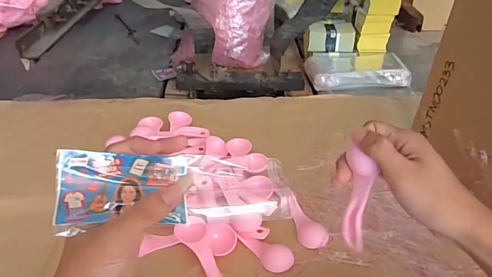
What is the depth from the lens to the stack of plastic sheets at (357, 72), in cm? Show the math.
Opposite edges: (305, 73), (411, 72)
True span across the view ≈ 21.1 cm
Apparent span = √((411 − 305)² + (73 − 72)²) = 106 px
Focal length ≈ 370 px
Depth = focal length × true span ÷ apparent span = 370 × 21.1 ÷ 106 = 73.7 cm
